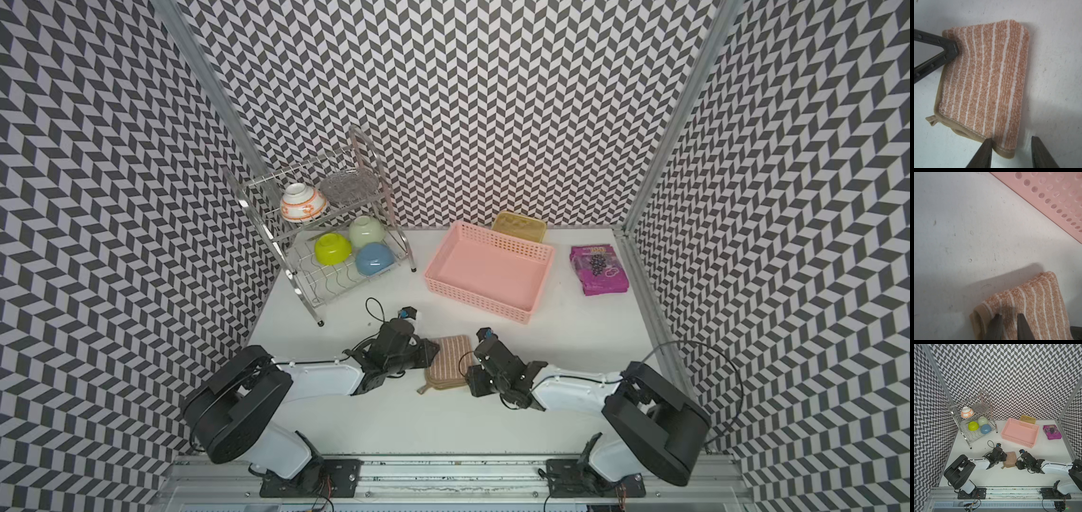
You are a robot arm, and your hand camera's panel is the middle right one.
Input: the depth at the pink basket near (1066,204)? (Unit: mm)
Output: 157 millimeters
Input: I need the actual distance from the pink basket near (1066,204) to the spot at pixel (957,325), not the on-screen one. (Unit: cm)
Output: 21.2 centimeters
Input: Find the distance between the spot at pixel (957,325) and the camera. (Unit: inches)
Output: 3.6 inches
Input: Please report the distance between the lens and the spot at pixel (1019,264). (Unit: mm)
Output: 139 millimeters
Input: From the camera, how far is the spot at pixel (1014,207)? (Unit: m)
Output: 0.154 meters
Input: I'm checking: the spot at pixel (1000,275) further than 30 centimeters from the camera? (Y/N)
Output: N
